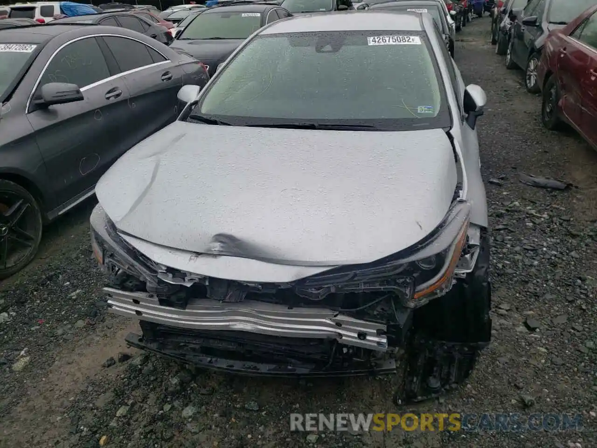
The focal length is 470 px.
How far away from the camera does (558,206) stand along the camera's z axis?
430 cm

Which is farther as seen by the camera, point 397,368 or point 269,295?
point 397,368

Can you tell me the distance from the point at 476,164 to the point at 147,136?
11.1 ft

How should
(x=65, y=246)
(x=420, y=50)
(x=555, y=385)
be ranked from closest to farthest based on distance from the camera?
(x=555, y=385), (x=420, y=50), (x=65, y=246)

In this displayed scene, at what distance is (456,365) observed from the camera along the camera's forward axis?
8.24ft

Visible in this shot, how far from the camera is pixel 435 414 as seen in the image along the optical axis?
243 cm

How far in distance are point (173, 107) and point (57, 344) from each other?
3049mm

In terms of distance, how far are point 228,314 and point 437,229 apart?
97 cm

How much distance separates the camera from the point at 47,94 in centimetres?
365

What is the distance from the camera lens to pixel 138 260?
2.14m

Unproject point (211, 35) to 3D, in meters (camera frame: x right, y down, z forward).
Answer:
(-1.48, -3.22, 8.07)

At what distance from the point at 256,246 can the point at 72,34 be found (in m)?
3.51

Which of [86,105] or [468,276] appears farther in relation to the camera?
[86,105]

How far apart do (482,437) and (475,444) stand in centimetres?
6

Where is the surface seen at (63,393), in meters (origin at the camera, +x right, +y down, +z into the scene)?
(-1.31, 0.94, 2.63)

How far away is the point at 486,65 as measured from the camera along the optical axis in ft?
34.0

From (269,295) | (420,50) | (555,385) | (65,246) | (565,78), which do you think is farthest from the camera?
(565,78)

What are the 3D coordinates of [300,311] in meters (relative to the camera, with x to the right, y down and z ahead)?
(0.01, 0.37, 2.00)

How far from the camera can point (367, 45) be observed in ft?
10.7

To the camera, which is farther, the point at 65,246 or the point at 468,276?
the point at 65,246

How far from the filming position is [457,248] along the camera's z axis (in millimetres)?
2010

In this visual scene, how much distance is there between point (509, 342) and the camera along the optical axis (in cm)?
283

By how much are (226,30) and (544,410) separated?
7471 mm
